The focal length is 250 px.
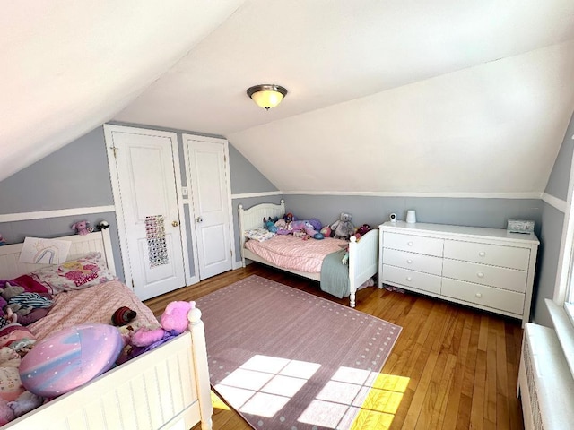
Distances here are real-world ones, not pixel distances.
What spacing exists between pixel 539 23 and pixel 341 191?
2.72m

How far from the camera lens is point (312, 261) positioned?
2986 mm

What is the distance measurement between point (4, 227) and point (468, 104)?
405 centimetres

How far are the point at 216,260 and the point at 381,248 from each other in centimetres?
235

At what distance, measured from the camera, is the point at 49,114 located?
3.13ft

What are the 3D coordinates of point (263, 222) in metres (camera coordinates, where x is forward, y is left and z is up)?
(4.31, 0.41, -0.13)

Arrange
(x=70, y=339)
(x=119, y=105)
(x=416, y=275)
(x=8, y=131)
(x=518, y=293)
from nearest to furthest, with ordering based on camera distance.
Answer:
(x=8, y=131)
(x=70, y=339)
(x=119, y=105)
(x=518, y=293)
(x=416, y=275)

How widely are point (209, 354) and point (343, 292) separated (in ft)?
4.77

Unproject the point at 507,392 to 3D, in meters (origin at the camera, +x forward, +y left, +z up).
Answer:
(1.60, -1.42, -1.15)

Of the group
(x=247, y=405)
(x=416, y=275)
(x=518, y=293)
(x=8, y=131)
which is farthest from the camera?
(x=416, y=275)

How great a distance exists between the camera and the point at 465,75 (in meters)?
1.79

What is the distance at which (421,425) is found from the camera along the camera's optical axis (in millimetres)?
1434

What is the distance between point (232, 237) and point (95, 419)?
9.74 feet

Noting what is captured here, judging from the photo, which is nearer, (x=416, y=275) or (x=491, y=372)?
(x=491, y=372)

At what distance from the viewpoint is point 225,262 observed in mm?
3865

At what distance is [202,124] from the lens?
301 centimetres

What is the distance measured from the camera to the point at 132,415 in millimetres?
1092

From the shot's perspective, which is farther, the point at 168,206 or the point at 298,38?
the point at 168,206

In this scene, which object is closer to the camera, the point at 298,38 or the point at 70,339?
the point at 70,339

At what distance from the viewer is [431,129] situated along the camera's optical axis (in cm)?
230

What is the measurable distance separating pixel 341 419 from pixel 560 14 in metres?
2.43

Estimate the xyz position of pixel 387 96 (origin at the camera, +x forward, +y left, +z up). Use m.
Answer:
(2.15, -0.87, 1.03)

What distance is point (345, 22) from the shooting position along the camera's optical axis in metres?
1.24
